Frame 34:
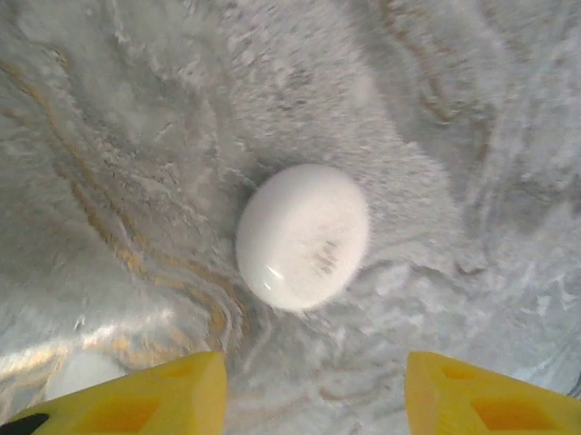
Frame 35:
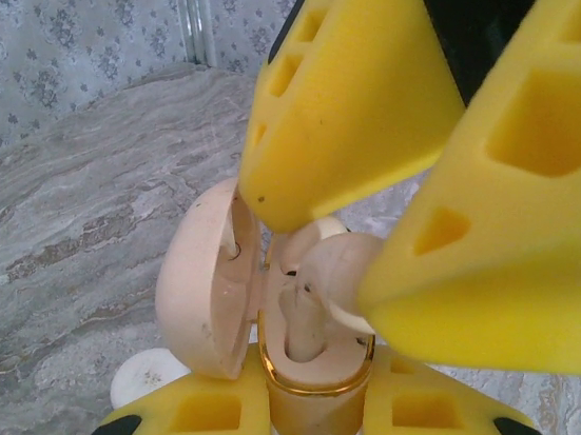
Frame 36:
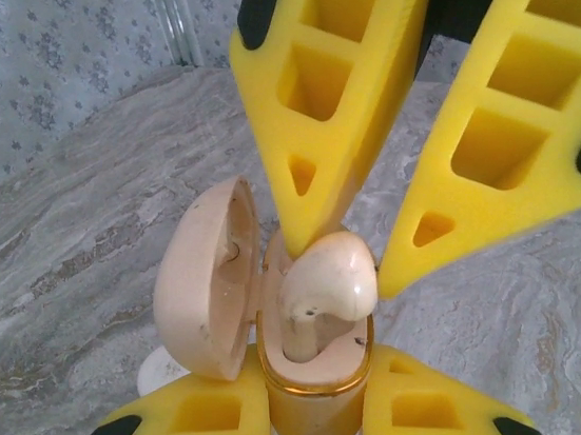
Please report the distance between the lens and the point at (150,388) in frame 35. about 258 mm
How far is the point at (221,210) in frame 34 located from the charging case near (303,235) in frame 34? about 27 mm
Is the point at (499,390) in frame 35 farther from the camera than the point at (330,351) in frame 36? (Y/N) Y
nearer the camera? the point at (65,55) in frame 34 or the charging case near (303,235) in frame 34 the point at (65,55) in frame 34
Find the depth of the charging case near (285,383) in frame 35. about 71 mm
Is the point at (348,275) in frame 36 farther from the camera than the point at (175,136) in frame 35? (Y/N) N
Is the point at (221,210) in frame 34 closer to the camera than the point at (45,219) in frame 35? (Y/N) Y
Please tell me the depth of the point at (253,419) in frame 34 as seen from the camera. about 176 mm
